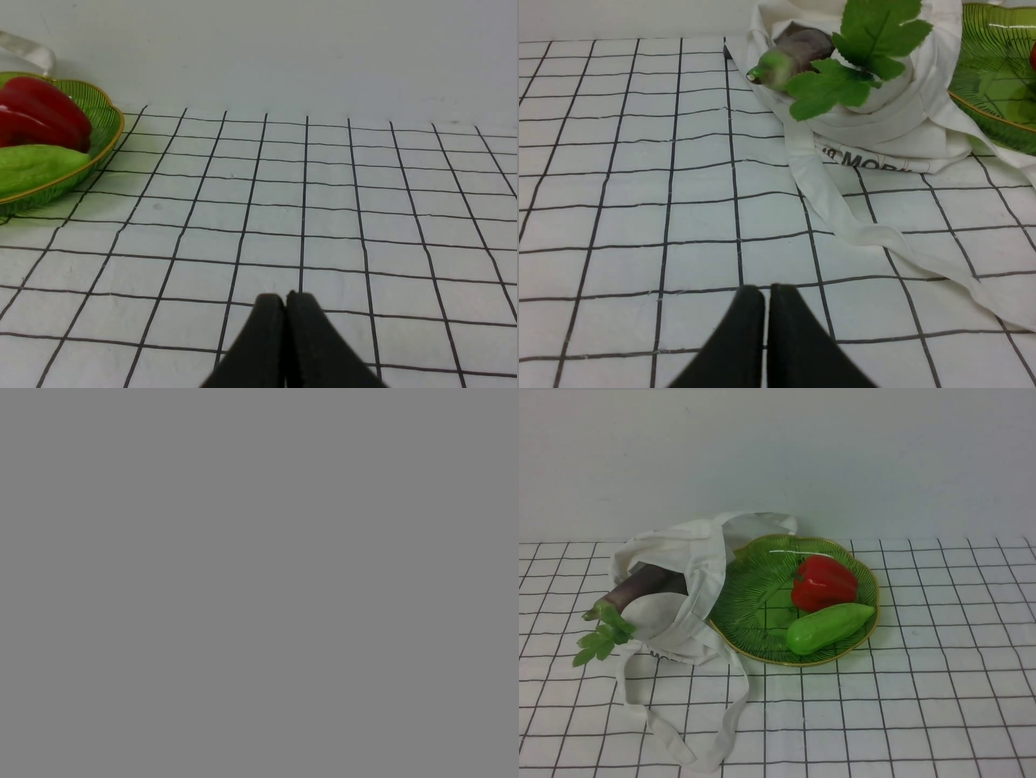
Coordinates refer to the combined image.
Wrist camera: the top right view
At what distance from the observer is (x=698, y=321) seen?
27.3 cm

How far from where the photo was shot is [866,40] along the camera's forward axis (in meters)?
0.273

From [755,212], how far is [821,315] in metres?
0.092

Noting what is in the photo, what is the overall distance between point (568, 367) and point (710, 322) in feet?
0.252

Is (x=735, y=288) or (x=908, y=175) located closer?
(x=735, y=288)

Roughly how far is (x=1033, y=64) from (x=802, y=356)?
1.546 ft

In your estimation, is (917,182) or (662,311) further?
(917,182)

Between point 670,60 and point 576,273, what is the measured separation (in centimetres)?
28.1

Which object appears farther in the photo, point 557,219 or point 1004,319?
point 557,219

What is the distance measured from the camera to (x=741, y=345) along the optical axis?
0.086 meters

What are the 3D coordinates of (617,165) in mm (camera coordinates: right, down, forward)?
(-124, -23, 372)

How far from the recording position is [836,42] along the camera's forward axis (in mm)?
286

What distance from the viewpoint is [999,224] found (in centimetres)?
34.1

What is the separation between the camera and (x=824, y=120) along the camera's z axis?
363 millimetres

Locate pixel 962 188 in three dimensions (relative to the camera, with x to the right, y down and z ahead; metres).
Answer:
(0.136, -0.004, 0.367)

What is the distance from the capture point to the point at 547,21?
0.521 metres

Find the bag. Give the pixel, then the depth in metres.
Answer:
[893, 124], 0.356 metres

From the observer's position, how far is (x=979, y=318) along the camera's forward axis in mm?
284
